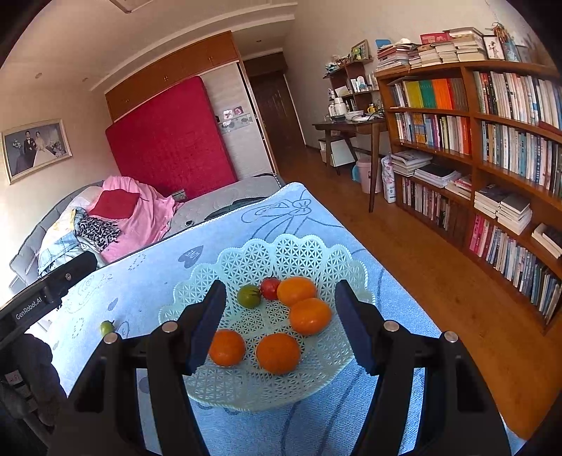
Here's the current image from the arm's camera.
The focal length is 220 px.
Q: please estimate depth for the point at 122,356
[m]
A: 0.054 meters
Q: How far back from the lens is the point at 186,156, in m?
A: 2.741 meters
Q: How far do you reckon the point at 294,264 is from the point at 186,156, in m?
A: 3.003 meters
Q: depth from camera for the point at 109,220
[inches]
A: 50.4 inches
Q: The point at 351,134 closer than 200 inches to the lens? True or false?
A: True
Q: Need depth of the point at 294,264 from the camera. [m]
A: 0.271 meters
